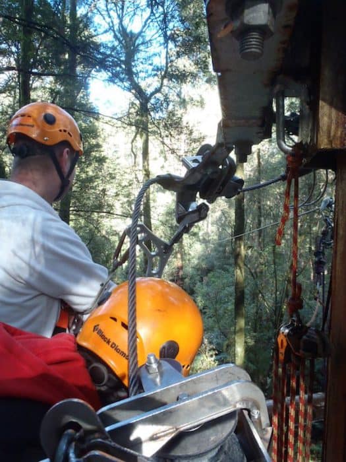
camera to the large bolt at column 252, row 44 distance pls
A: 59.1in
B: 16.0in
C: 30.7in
C
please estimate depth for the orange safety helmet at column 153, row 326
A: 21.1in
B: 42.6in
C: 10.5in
B
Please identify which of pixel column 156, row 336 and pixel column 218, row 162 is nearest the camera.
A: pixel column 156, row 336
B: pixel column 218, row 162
A
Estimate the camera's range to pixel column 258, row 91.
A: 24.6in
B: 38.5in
B
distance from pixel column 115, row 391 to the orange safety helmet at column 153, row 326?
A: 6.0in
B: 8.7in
A
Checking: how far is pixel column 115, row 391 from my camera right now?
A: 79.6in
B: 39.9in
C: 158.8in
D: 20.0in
B
